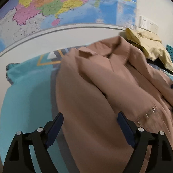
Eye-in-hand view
- i need the depth for the spot at pixel (85, 76)
Options: 148mm | 70mm | 16mm | 33mm
- 148mm
- i need the depth for the teal bed cover at (23, 101)
Options: 119mm | 210mm
- 210mm
- What's the z-distance of the pink zip-up jacket at (103, 85) from the camera?
Options: 132mm | 32mm | 16mm | 65mm
- 132mm
